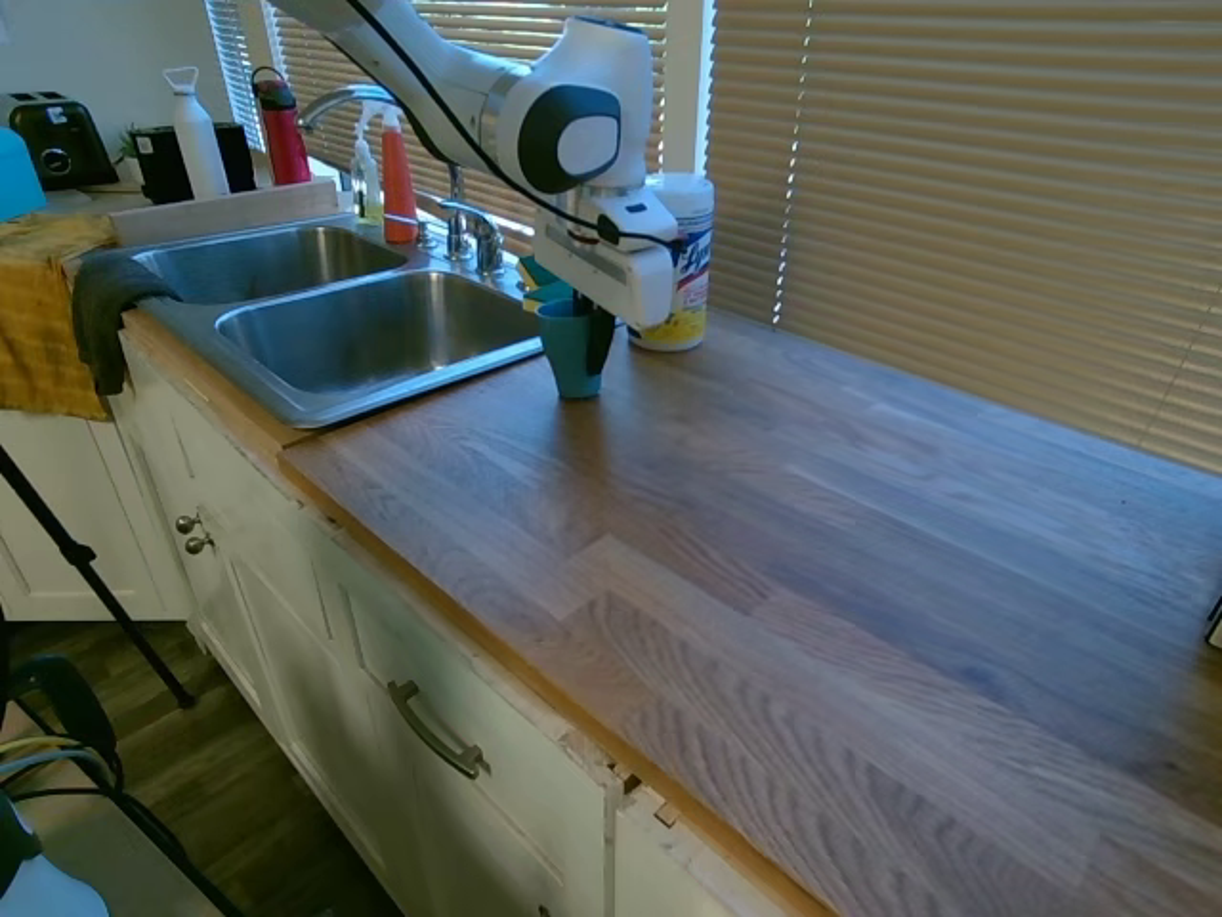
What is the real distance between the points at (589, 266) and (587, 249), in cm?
1.7
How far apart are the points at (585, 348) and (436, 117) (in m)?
0.28
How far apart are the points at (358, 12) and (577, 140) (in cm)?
19.8
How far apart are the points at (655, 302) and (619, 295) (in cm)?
4.0
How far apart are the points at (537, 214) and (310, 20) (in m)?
0.36
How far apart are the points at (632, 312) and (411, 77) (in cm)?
27.1
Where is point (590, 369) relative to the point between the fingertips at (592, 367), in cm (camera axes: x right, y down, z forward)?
-0.2, 0.4, -1.2
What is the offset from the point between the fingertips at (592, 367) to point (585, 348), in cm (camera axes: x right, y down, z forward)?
-0.8, -1.8, -2.1
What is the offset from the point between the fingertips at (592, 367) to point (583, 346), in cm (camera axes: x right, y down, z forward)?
-1.0, -2.1, -1.9
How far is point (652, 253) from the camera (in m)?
0.69
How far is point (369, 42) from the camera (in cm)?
55.2
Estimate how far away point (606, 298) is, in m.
0.75
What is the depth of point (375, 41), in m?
0.56
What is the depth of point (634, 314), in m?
0.71
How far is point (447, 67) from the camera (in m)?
0.62
